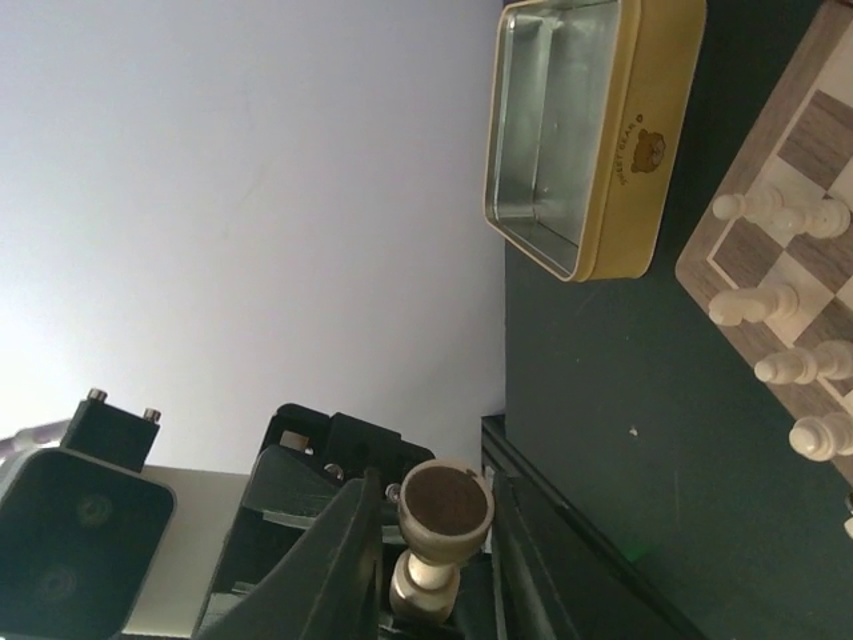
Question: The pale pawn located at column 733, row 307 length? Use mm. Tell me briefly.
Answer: close to 40 mm

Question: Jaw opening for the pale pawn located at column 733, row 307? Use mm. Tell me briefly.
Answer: Maybe 15 mm.

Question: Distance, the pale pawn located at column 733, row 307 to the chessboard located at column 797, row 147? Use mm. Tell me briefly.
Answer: approx 75 mm

